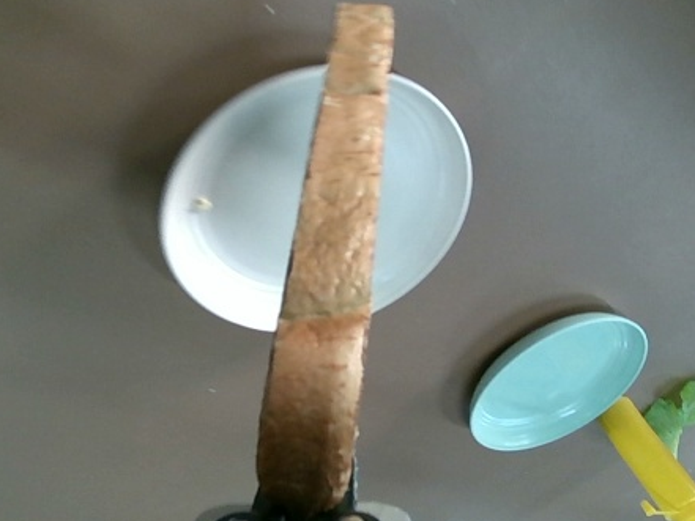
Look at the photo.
Looking through the camera, the spot at pixel <640, 400> is about 759 millimetres away.
In this image, the depth of the slice located at <331, 265> is roughly 126 millimetres.
The distance between the camera and the spot at pixel <506, 189> comes out to 454 millimetres.
